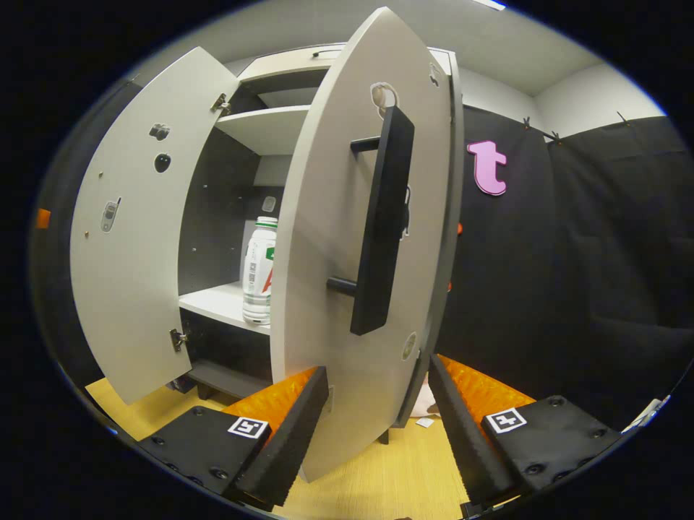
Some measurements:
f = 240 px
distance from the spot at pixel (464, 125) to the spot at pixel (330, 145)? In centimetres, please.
104.6
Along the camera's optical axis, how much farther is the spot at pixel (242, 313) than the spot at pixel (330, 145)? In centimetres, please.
24.6
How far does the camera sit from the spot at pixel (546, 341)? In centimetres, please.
67.0
